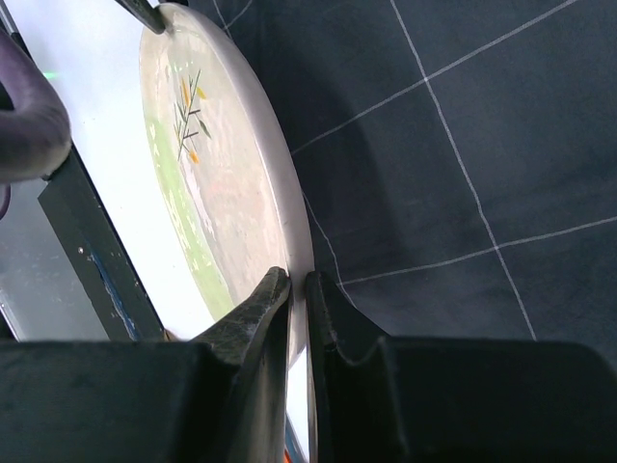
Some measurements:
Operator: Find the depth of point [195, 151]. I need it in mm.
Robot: 220
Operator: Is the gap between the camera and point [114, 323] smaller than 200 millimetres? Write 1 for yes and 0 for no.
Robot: 0
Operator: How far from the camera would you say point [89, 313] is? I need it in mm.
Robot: 503
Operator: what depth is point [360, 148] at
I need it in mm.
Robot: 208
